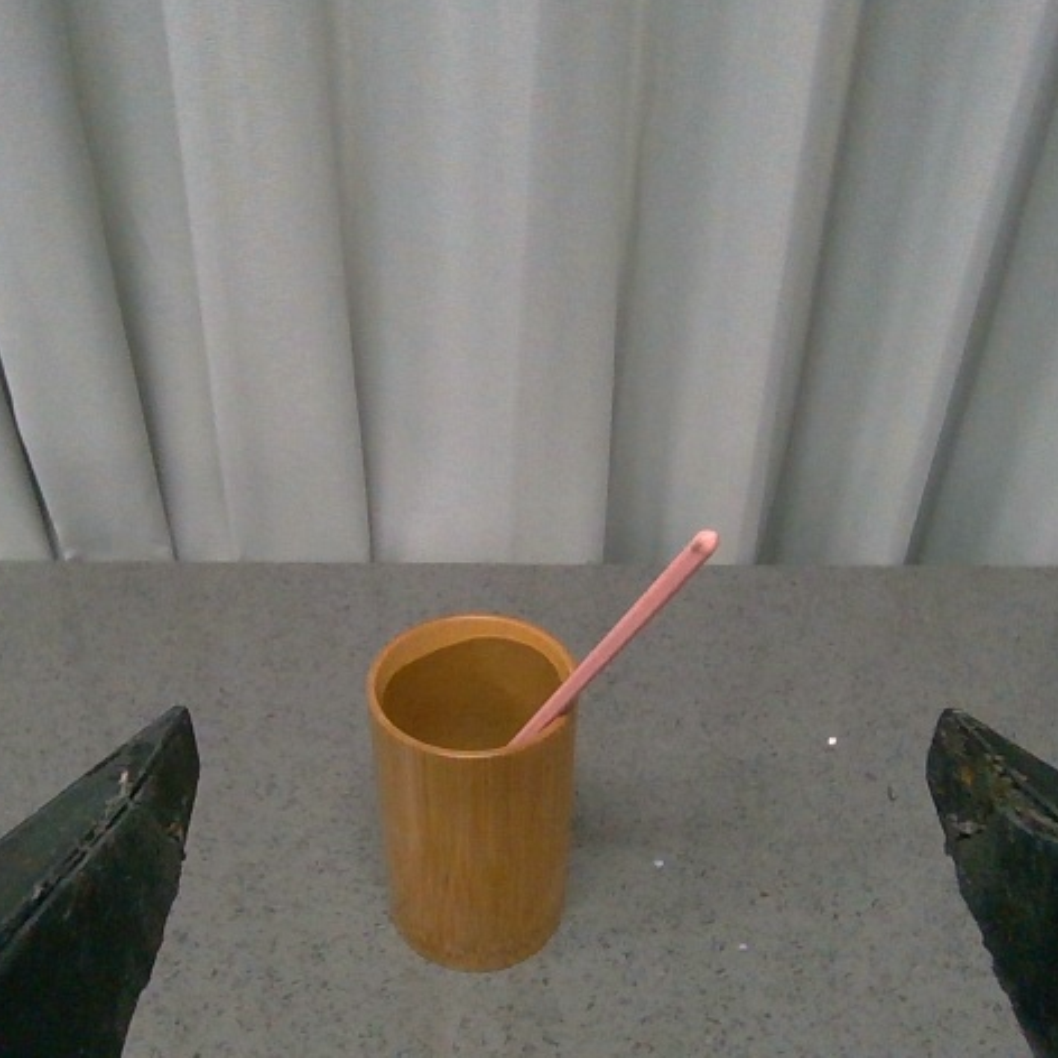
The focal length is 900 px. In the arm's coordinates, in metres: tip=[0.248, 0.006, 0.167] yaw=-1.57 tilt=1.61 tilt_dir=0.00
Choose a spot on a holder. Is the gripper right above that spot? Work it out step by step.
Holder: pixel (471, 834)
Spot straight below the gripper: below the picture
Error right in the picture ≈ -0.014 m
Error up in the picture ≈ 0.164 m
Picture right, in the arm's axes = (cos(yaw), sin(yaw)) = (cos(-1.57), sin(-1.57)) = (0.001, -1.000)
Picture up, in the arm's axes = (-sin(yaw), cos(yaw)) = (1.000, 0.001)
Move = error right × picture right + error up × picture up = -0.014 × (0.001, -1.000) + 0.164 × (1.000, 0.001) = (0.164, 0.014) m
Goal = tip + move = (0.248, 0.006) + (0.164, 0.014) = (0.412, 0.020) m
Length of the move = √(0.164² + 0.014²) = 0.165 m
Lined up (within 0.02 m)? 0.165 ≥ 0.02, so no
